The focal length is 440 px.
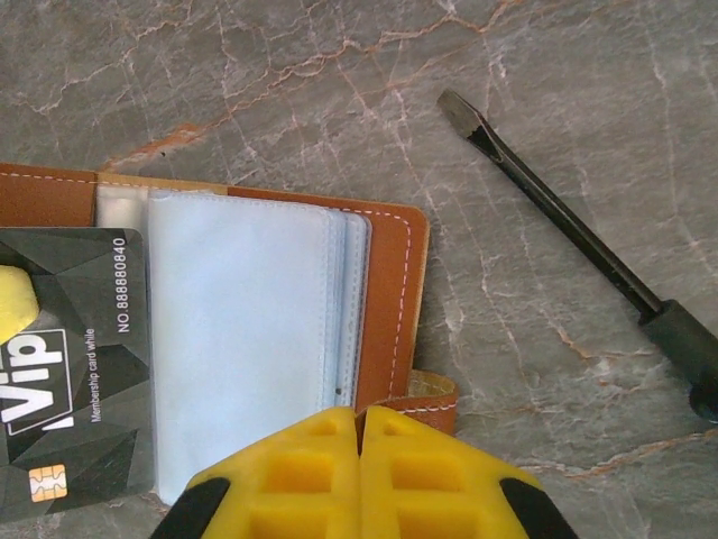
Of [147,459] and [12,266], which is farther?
[147,459]

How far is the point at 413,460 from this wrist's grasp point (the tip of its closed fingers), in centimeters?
2.5

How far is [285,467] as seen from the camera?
0.231 feet

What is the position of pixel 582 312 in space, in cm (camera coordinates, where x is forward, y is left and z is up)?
(10.0, -5.0, -1.1)

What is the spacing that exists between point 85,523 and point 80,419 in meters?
0.076

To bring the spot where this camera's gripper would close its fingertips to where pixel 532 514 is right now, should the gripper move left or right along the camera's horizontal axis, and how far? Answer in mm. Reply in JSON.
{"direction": "right", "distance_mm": 21}

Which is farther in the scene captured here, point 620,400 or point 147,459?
point 147,459

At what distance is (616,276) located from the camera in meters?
0.093

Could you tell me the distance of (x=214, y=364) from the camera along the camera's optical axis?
11.9cm

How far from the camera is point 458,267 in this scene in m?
0.108

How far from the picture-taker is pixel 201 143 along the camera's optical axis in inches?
5.02

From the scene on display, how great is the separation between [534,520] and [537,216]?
2.62 inches

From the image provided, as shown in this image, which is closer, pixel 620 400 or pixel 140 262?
pixel 620 400

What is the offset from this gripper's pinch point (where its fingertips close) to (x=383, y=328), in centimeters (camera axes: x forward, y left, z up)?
(1.2, -0.4, 2.0)

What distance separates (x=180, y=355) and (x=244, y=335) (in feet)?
0.076

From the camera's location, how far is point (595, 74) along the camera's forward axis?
9.4 cm

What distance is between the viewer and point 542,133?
98 millimetres

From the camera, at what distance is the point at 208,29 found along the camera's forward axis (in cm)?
12.2

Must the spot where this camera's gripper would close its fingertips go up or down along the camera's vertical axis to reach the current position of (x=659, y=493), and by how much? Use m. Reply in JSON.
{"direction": "down", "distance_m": 0.017}

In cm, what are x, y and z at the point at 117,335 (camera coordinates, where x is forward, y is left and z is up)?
(12.1, 6.9, -1.9)

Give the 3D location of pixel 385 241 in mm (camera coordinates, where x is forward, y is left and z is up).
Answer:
(103, -5, 6)

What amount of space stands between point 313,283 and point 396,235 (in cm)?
2.3

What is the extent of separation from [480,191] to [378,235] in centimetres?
2.7

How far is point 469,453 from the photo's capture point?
7.1cm

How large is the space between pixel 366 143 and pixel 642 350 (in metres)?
0.081
